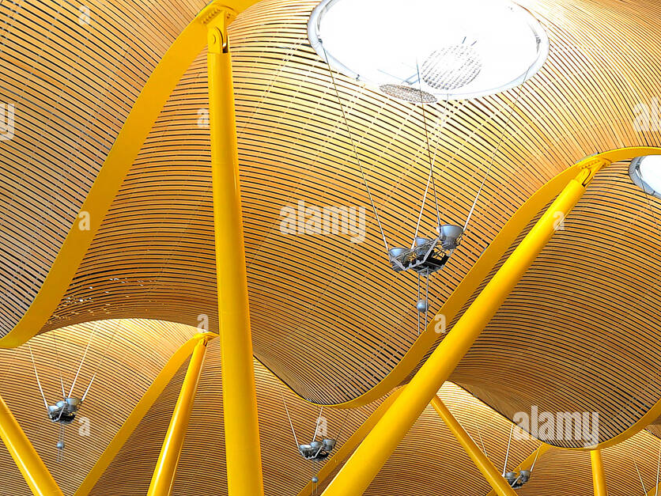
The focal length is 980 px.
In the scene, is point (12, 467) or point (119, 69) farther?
point (12, 467)

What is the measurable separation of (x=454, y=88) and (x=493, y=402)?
1119 cm

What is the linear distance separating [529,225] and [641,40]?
5082mm

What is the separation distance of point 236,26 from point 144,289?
6.16m

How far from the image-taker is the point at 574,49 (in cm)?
1446

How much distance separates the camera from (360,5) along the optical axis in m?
14.9

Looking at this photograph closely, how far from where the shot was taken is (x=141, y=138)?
45.9 ft

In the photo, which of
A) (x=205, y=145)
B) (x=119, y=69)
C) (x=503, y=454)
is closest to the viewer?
(x=119, y=69)

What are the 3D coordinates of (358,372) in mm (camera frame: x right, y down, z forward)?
(569, 2523, 19996)

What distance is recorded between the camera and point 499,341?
21.6m

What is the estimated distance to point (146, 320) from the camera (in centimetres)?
2604

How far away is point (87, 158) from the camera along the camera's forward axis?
554 inches

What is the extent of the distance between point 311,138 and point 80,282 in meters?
4.50

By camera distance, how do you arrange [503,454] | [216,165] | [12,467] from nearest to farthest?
[216,165], [12,467], [503,454]

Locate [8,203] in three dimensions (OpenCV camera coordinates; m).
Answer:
(-4.78, -0.66, 14.59)

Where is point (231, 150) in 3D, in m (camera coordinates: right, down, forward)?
(-1.12, -1.10, 11.14)

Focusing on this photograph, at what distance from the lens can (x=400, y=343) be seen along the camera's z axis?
19.1 m

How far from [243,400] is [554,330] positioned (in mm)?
12646

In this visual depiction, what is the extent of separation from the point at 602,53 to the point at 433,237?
5.36 meters

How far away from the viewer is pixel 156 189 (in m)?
15.6

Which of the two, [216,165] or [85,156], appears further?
[85,156]

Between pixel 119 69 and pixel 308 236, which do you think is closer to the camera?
pixel 119 69

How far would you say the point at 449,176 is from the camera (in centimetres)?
1681
